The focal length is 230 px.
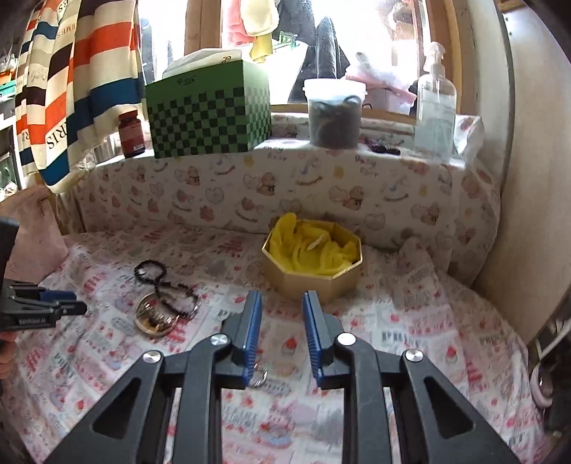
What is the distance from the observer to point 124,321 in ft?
0.656

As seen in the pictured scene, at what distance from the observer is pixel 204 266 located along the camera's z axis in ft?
0.970

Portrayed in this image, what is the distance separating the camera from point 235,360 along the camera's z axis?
0.069 m

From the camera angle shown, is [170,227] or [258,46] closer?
[170,227]

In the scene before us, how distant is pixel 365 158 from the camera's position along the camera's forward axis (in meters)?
0.284

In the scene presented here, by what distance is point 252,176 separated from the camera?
1.077 ft

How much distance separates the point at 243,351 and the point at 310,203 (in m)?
0.282

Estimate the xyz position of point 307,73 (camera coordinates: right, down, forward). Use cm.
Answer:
(7.9, -56.7, 65.9)

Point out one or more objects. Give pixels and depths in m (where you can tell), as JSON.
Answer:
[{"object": "spray bottle", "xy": [435, 104], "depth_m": 0.254}, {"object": "green checkered box", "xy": [210, 111], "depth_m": 0.263}, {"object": "gold octagonal box", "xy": [313, 262], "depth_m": 0.283}, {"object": "padded printed wall", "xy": [284, 189], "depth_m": 0.330}, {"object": "silver ring", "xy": [260, 377]}, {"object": "brown jar", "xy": [132, 135], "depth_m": 0.357}]

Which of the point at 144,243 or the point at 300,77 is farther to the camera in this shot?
the point at 300,77

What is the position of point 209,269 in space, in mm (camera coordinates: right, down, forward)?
(-103, 51, 291)

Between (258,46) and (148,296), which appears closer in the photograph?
(148,296)

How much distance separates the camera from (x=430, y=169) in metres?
0.266

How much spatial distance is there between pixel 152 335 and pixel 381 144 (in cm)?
38.9

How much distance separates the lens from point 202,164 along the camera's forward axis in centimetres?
33.3

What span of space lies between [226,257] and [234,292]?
7.2 cm

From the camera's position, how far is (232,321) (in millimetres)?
88

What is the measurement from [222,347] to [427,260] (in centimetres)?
28.5
